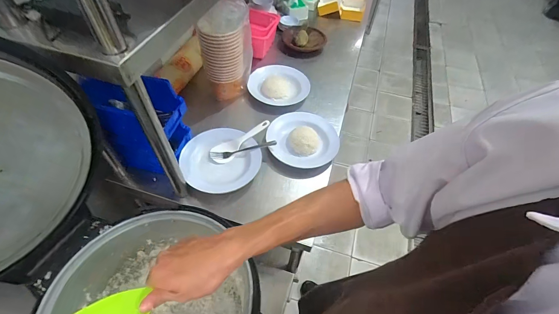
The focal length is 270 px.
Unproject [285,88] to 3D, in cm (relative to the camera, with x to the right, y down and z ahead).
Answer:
(2.2, -24.7, 99.6)

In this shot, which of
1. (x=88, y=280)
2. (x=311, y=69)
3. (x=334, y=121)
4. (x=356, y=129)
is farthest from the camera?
(x=356, y=129)

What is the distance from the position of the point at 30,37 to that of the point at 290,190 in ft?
2.046

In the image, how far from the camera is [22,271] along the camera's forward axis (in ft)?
1.556

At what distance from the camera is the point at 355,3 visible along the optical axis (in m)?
1.456

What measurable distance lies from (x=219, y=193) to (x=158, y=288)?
0.398 m

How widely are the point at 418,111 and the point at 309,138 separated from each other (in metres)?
1.844

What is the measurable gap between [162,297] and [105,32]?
1.209 feet

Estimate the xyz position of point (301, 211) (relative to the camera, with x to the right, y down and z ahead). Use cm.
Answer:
(3.3, 8.0, 40.2)

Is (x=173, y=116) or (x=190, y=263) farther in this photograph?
(x=173, y=116)

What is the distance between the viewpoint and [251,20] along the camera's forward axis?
1.093 meters

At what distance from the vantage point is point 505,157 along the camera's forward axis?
198 millimetres

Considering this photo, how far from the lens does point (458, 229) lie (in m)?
0.246

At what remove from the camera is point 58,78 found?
0.406 metres

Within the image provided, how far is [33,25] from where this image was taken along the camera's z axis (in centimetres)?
45.5

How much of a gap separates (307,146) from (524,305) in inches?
26.83

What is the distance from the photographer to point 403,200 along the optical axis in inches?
13.07

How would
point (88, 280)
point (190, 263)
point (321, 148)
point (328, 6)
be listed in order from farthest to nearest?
point (328, 6) > point (321, 148) > point (88, 280) > point (190, 263)

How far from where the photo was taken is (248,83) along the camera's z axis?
0.985 m

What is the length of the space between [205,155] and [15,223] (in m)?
0.434

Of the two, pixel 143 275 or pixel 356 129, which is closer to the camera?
pixel 143 275

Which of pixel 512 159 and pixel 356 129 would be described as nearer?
pixel 512 159

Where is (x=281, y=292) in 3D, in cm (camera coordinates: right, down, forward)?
(0.9, 64.3, 130.6)
